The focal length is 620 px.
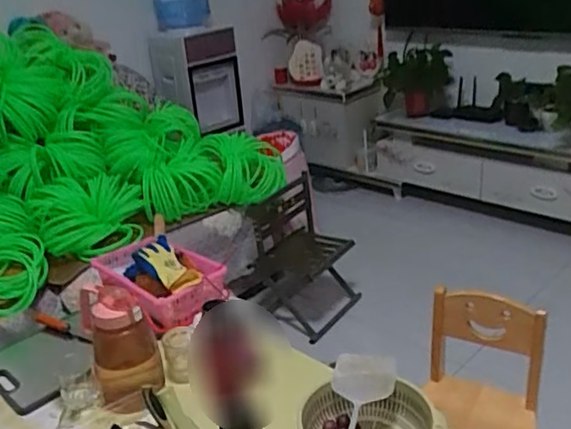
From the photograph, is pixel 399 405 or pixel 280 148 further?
pixel 280 148

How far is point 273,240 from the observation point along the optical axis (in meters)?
2.06

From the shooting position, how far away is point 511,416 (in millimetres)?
1374

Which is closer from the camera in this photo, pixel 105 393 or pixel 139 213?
pixel 105 393

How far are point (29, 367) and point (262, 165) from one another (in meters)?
1.08

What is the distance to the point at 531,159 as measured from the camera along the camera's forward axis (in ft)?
8.86

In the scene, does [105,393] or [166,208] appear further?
[166,208]

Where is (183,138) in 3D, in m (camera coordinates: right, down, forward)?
(-0.335, -0.250, 2.048)

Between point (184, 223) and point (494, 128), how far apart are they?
153.4 centimetres

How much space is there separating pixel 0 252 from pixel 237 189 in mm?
738

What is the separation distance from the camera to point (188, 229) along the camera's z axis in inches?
78.37

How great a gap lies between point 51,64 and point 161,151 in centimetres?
42.0

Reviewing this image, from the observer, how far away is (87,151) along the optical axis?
78.01 inches

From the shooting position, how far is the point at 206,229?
1964 mm

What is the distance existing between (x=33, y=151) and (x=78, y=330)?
805 mm

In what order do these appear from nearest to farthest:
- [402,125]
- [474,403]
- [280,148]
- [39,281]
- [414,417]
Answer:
[414,417] → [474,403] → [39,281] → [280,148] → [402,125]

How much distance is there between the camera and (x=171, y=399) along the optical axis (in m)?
1.02

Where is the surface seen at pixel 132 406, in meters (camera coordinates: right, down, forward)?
(-0.283, 0.355, 1.139)

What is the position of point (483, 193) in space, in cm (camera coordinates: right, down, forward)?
(89.2, -9.4, 282.3)

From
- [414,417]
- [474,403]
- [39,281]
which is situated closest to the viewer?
[414,417]

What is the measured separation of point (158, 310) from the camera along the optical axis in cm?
139.4

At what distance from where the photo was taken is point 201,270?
56.04 inches

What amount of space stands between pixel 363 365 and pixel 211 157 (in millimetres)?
1150
